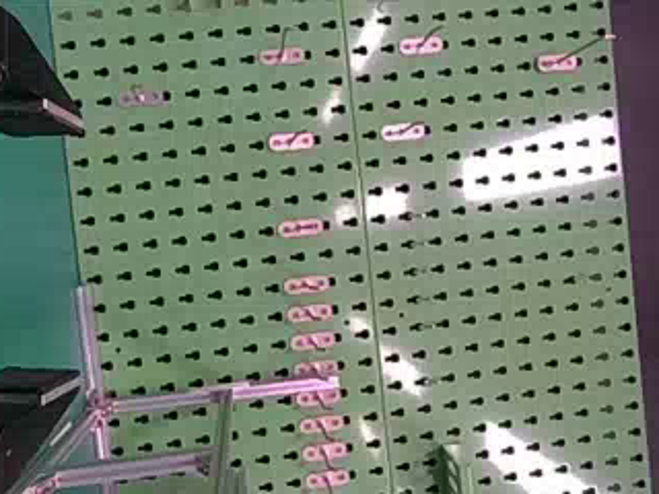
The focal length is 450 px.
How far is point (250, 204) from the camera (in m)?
0.77
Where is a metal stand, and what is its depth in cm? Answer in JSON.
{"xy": [204, 462], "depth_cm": 52.5}
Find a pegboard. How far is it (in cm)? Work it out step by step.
Position in the image: (454, 231)
Edge pixels: (79, 247), (627, 247)
Size in the image = 627 − 79 = 548 px
Real size ≈ 99.6 cm
Distance from the camera = focal length × real size ÷ size in the image = 450 × 99.6 ÷ 548 = 81.8 cm
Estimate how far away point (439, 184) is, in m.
0.79
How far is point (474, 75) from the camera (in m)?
0.79
